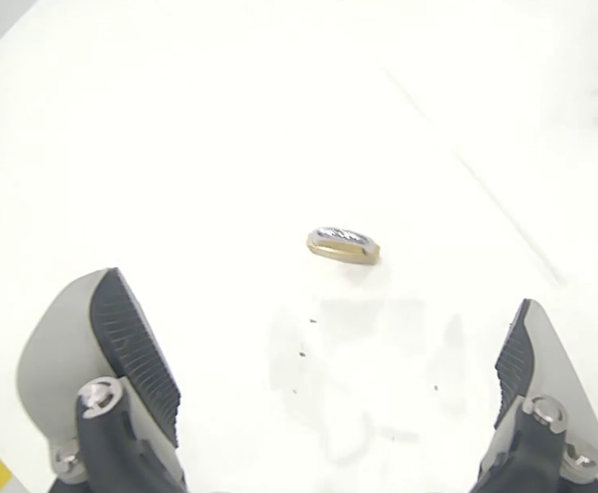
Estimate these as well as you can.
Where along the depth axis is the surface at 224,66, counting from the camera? 29.4 cm
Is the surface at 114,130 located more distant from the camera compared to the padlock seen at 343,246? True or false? true
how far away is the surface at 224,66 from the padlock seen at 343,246 17.1 cm
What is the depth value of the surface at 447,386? 23.8 cm
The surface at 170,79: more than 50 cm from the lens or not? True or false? false
